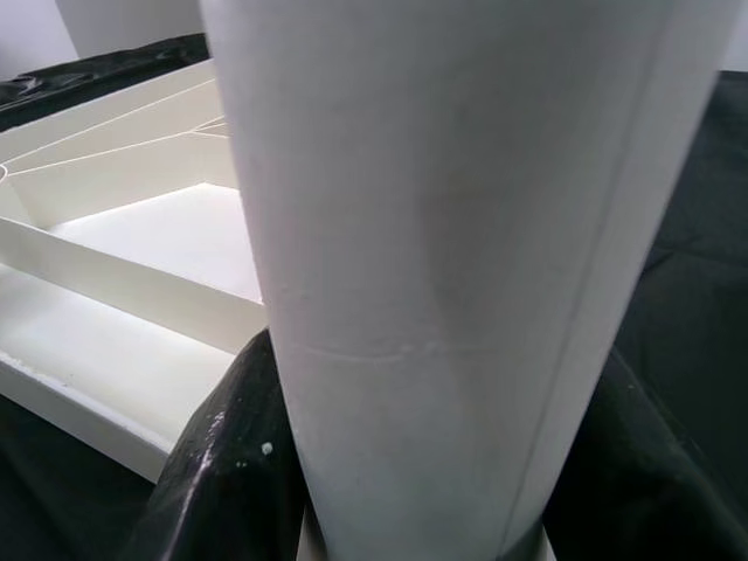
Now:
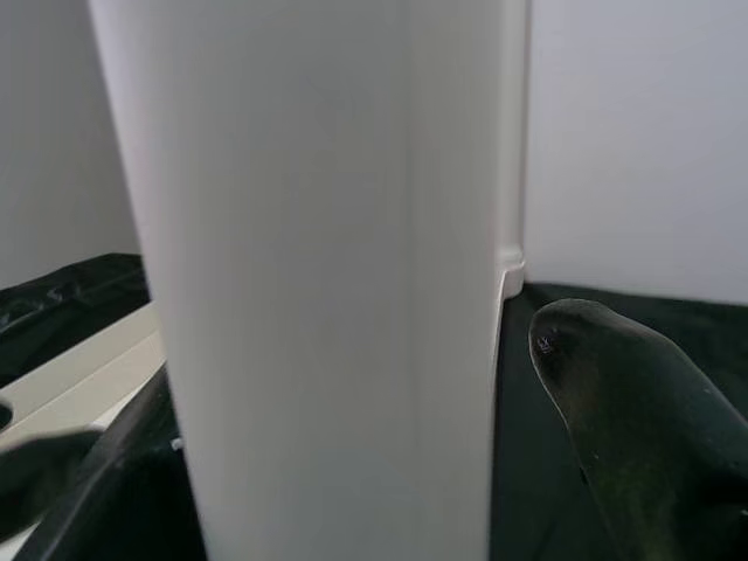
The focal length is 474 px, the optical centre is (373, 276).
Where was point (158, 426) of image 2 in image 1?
on the gripper
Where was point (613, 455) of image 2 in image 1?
on the gripper
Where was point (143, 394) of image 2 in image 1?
on the gripper
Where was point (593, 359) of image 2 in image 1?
out of view
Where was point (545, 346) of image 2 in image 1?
on the gripper
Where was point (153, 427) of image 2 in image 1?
on the gripper
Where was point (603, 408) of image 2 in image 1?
on the gripper
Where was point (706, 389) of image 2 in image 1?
on the gripper
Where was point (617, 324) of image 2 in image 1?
out of view
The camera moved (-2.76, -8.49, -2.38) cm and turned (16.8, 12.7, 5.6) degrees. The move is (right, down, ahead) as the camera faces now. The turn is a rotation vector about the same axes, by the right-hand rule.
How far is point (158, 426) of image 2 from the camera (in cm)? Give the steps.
Match in image 1: it moves with the camera, so can't triangulate
Depth ~ 6.3 cm
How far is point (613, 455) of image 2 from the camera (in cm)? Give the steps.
Match in image 1: it moves with the camera, so can't triangulate
Depth ~ 6.8 cm
